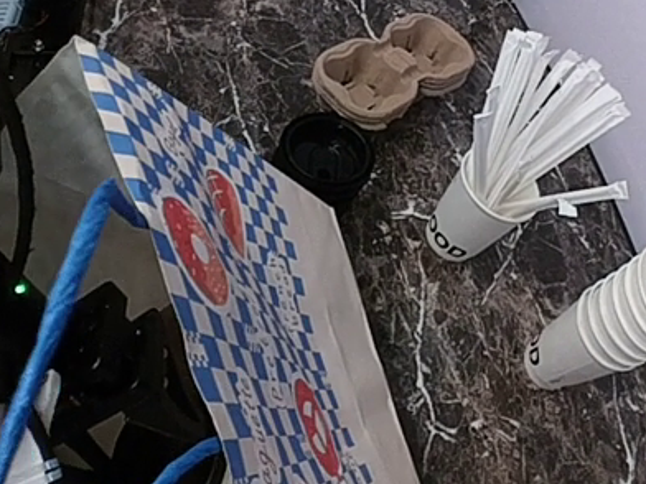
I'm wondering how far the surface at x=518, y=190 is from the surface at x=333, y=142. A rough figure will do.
Roughly 19 cm.

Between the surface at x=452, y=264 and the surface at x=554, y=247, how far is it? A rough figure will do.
The distance is about 16 cm.

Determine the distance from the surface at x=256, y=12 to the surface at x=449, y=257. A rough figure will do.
My estimate is 41 cm.

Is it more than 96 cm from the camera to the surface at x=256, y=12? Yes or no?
No

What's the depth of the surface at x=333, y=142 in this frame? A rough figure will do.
54 cm.

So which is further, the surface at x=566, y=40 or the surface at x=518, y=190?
The surface at x=566, y=40 sits farther back.

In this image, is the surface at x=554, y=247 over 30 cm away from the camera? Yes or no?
Yes

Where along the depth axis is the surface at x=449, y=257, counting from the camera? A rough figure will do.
About 59 cm.

